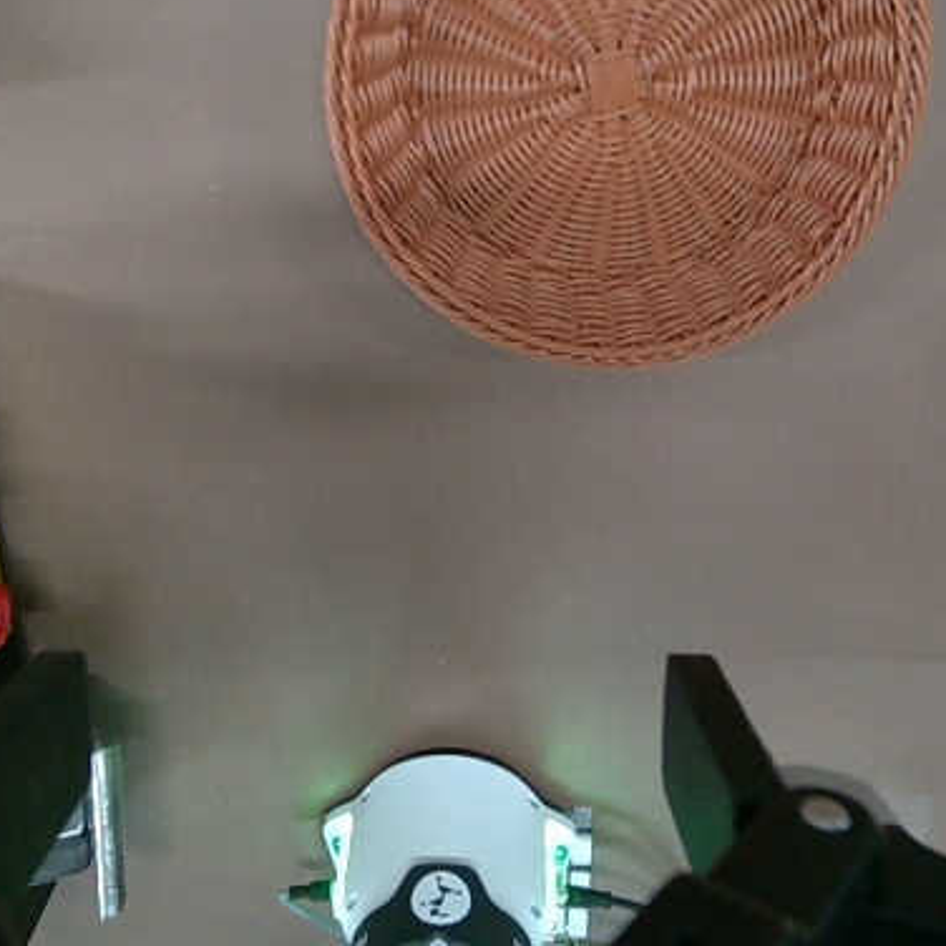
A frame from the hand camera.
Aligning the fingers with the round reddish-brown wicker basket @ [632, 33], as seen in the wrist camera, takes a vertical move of 6.3 in up.
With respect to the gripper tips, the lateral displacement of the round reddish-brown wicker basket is 4.2 in right.
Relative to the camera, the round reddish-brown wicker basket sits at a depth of 20.0 in.
